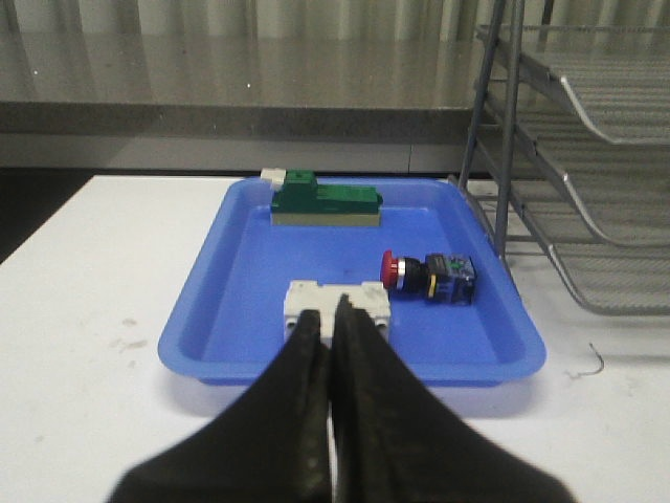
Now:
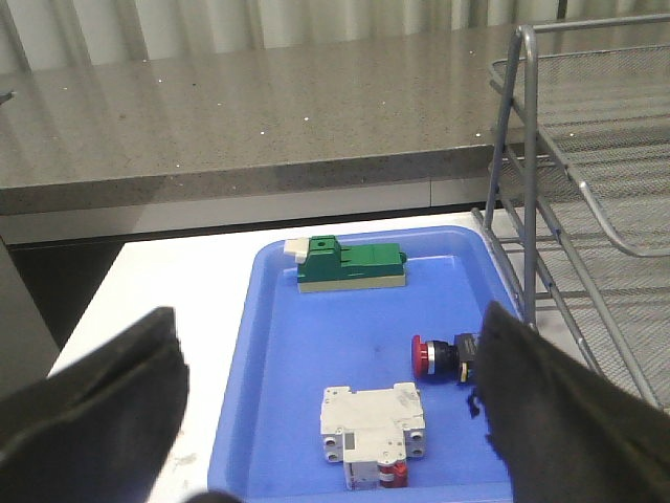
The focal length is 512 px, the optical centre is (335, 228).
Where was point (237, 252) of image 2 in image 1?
[210, 190]
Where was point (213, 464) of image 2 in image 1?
[165, 333]
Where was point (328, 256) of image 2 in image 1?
[304, 185]
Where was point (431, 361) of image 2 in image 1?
[401, 274]
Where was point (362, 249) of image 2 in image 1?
[339, 189]
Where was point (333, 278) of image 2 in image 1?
[307, 210]
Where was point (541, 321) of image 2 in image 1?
[511, 262]
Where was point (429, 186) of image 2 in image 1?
[409, 149]
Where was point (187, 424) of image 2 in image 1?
[139, 317]
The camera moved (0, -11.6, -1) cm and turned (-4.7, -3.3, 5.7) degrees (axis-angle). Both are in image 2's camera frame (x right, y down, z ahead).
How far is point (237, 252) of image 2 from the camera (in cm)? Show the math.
In image 1: (210, 190)
Lens distortion: small
With the camera's turn undone = (210, 190) rotated by (4.7, 3.3, -5.7) degrees = (235, 159)
Shift in y = 159 - 252 = -93 px
Pixels from centre = 159 - 228 = -69 px
Depth = (focal length × move down - pixels from centre × move ahead) / shift = (512 × (-11.6) - (-69) × (-1)) / (-93) = (-5939.2 - 69) / (-93) = -6008.2 / (-93) = 64.6 cm
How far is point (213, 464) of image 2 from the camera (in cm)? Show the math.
In image 1: (165, 333)
Lens distortion: small
With the camera's turn undone = (165, 333) rotated by (4.7, 3.3, -5.7) degrees = (208, 303)
Shift in y = 303 - 464 = -161 px
Pixels from centre = 303 - 228 = 75 px
Depth = (focal length × move down - pixels from centre × move ahead) / shift = (512 × (-11.6) - 75 × (-1)) / (-161) = (-5939.2 - (-75)) / (-161) = -5864.2 / (-161) = 36.4 cm
